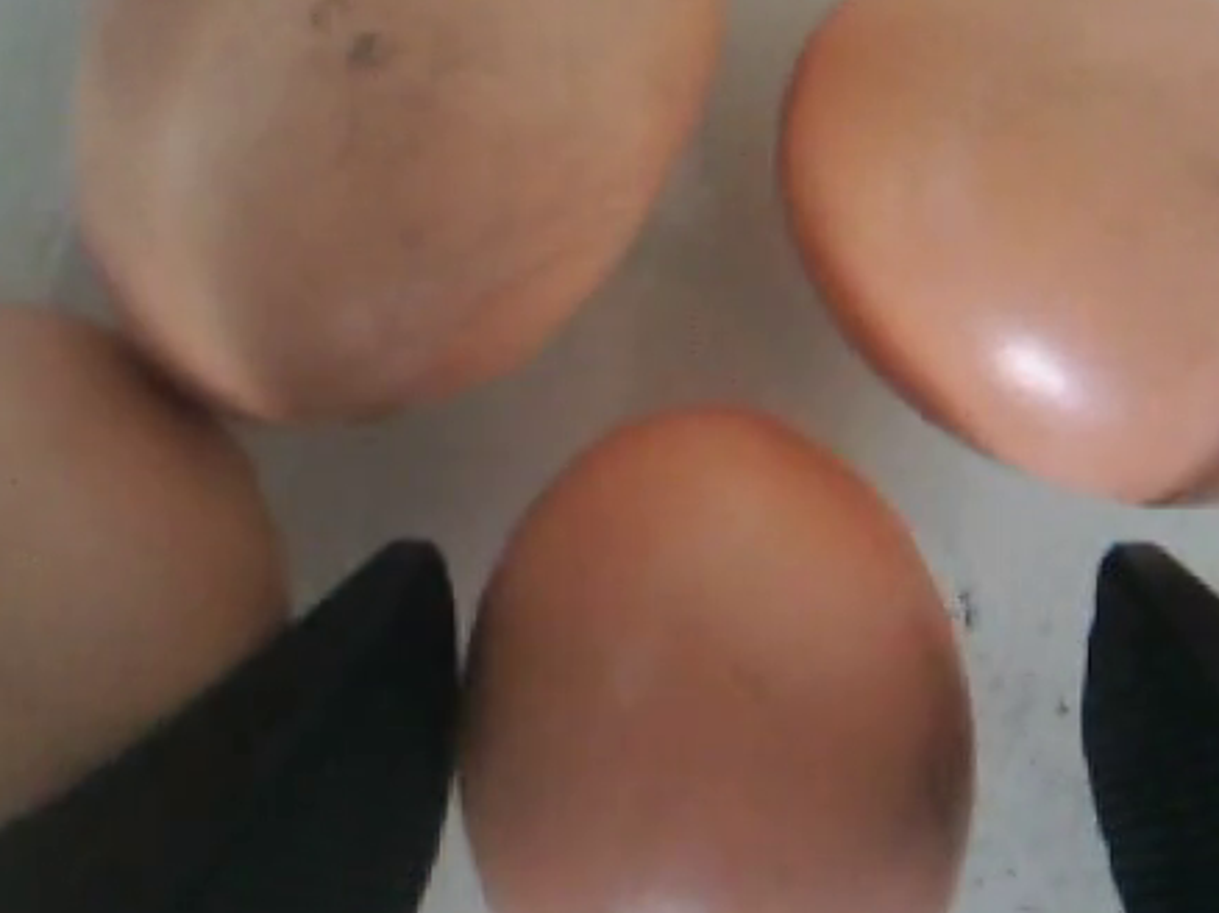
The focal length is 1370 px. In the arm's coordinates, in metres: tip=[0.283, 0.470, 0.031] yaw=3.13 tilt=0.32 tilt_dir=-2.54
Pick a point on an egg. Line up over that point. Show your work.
Egg: pixel (716, 783)
Going straight down, the gripper lands at: (776, 636)
Gap right in the image: about -0.011 m
Gap up in the image: about 0.001 m
Image right, in the arm's axes = (cos(yaw), sin(yaw)) = (cos(3.13), sin(3.13)) = (-1.000, 0.012)
Image up, in the arm's axes = (-sin(yaw), cos(yaw)) = (-0.012, -1.000)
Move = gap right * image right + gap up * image up = -0.011 * (-1.000, 0.012) + 0.001 * (-0.012, -1.000) = (0.011, -0.001) m
New position = tip + move = (0.283, 0.470) + (0.011, -0.001) = (0.294, 0.469) m
Length of the move = sqrt(0.011^2 + (-0.001)^2) = 0.011 m
Lined up before moving (within 0.02 m)? 0.011 < 0.02, so yes
